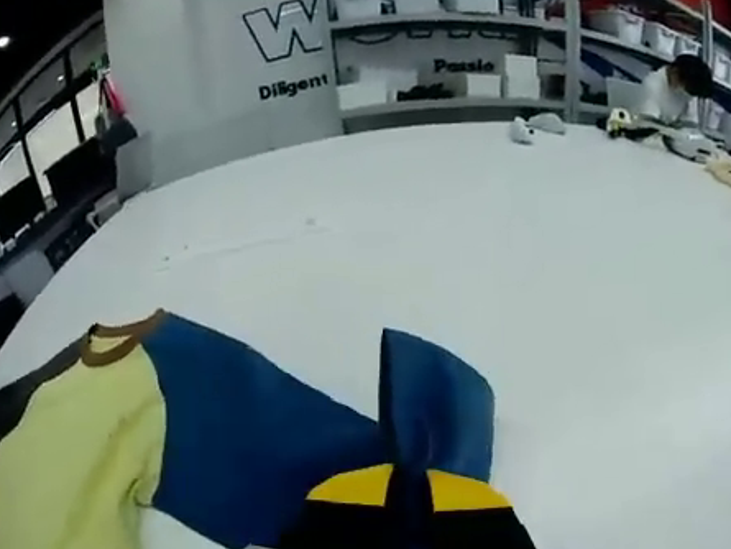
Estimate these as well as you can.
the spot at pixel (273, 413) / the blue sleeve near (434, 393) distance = 129 millimeters
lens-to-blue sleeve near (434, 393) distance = 133 millimeters
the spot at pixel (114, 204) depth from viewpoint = 1889 millimeters
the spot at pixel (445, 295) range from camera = 289 millimeters
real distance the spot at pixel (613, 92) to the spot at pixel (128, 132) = 3169 millimeters
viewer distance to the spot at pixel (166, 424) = 213 millimeters
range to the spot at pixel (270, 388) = 233 millimeters
